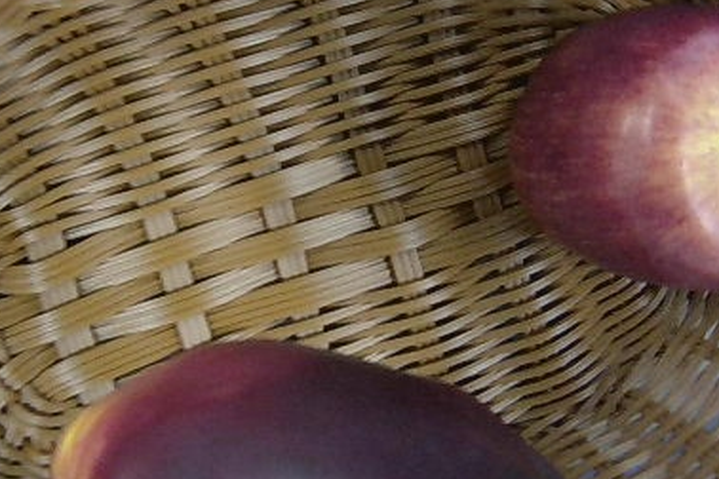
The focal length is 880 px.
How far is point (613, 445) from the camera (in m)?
0.284
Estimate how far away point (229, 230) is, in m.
0.264
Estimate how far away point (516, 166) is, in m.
0.256
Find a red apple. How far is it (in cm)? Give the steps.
Location: (681, 135)
Edge pixels: (680, 6), (680, 287)
Span in pixels = 287 - 6 = 281 px
Actual span ≈ 7.4 cm
Distance from the camera = focal length × actual span / span in pixels = 880 × 7.4 / 281 = 23.2 cm
